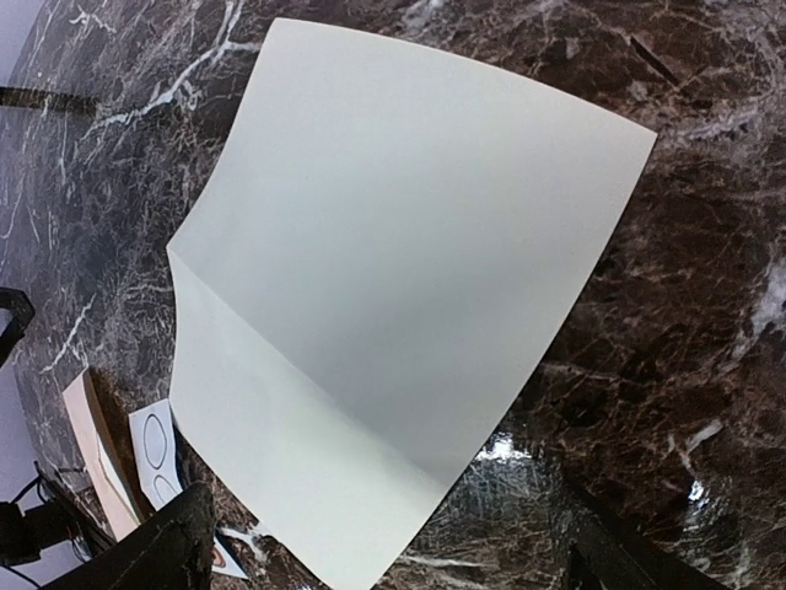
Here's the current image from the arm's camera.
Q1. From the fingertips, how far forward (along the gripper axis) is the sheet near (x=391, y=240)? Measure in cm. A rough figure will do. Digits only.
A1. 5

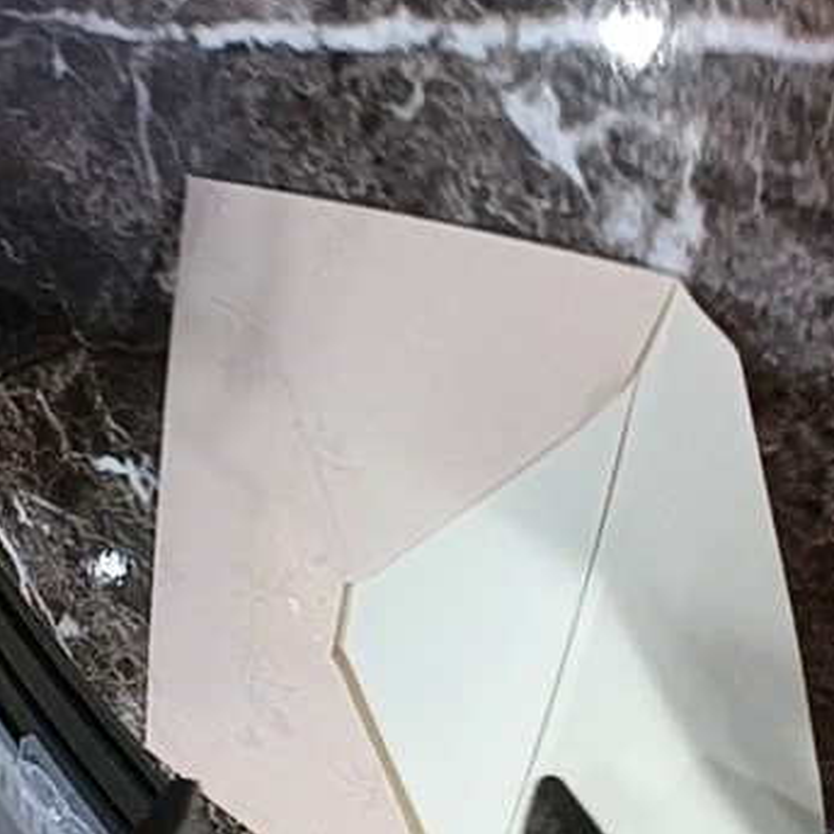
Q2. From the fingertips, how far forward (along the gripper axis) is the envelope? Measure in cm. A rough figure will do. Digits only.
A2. 6

